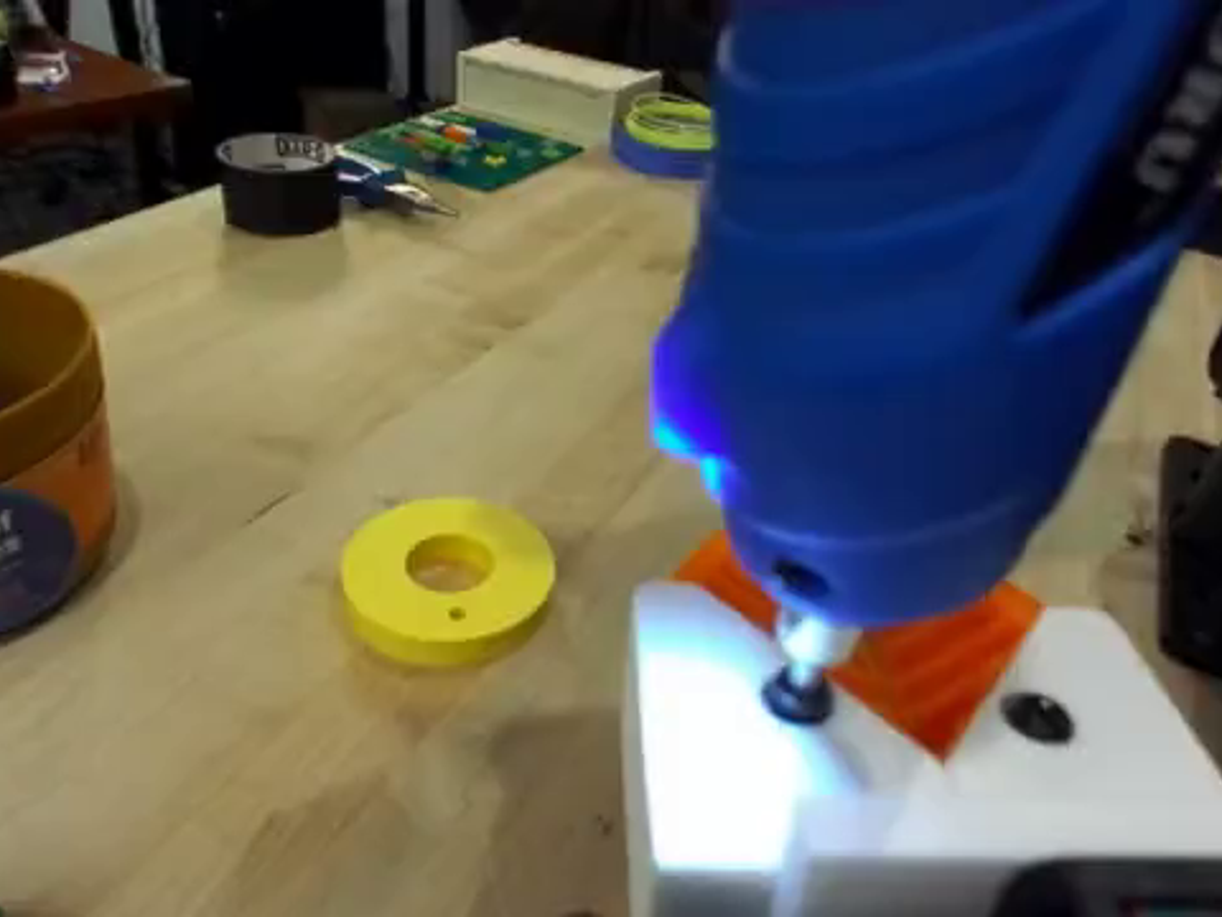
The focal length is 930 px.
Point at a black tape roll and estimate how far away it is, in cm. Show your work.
Pixel: (278, 182)
Edge pixels: (222, 191), (335, 178)
Size in pixels = √((335 - 222)² + (191 - 178)²) = 114 px
Physical size ≈ 8.1 cm
Depth = focal length · physical size / size in pixels = 930 · 8.1 / 114 = 66.1 cm
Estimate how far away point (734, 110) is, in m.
0.100
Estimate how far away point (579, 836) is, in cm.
31.0
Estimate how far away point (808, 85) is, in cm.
9.1
